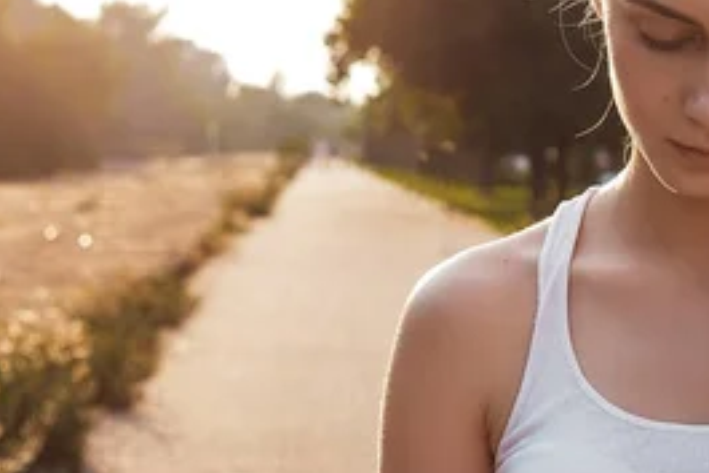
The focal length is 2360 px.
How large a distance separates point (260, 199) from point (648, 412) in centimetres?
4953

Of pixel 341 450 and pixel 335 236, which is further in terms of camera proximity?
pixel 335 236

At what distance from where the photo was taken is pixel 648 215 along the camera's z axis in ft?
7.72

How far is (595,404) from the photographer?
2154 mm

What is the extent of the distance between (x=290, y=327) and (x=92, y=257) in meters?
11.6

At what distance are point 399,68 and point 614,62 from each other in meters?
37.2

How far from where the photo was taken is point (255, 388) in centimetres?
1459

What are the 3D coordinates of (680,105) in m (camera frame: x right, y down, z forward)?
(0.30, -0.12, 2.18)

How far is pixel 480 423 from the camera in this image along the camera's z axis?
2248 millimetres

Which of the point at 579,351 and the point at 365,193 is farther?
the point at 365,193

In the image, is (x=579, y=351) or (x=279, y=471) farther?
(x=279, y=471)

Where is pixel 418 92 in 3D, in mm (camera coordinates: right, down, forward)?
(1082, -2430, 39817)

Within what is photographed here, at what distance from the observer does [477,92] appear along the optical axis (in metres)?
36.0

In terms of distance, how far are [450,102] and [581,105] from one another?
1232 cm

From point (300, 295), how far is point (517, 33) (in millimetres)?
11551

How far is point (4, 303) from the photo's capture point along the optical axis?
72.2 ft

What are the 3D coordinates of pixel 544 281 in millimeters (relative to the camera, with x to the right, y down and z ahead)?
(185, 44, 2293)

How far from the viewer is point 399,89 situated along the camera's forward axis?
135ft

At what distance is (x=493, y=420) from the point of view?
7.36 ft

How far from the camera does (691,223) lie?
2.33 metres

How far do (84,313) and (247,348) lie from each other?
142cm

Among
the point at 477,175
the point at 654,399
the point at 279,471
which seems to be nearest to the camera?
the point at 654,399

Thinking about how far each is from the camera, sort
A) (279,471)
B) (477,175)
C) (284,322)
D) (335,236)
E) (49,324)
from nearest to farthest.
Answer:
(279,471) < (49,324) < (284,322) < (335,236) < (477,175)
